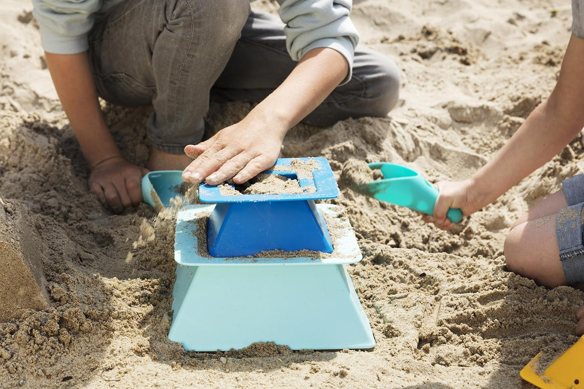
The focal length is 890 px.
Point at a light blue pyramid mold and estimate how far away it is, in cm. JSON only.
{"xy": [265, 282], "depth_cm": 89.3}
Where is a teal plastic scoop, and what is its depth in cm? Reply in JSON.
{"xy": [405, 189], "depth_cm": 109.1}
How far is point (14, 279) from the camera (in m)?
0.87
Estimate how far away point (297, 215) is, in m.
0.88
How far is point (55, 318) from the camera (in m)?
0.88
